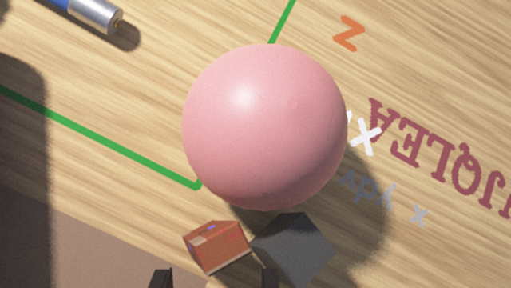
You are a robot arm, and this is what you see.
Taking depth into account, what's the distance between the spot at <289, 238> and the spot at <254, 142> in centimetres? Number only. 5
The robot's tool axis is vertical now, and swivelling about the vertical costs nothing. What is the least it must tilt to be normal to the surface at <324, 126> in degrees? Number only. 23
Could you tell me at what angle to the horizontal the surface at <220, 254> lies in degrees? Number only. 0
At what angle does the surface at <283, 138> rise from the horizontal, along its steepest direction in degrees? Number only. 23
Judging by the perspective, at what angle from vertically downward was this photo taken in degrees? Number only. 18
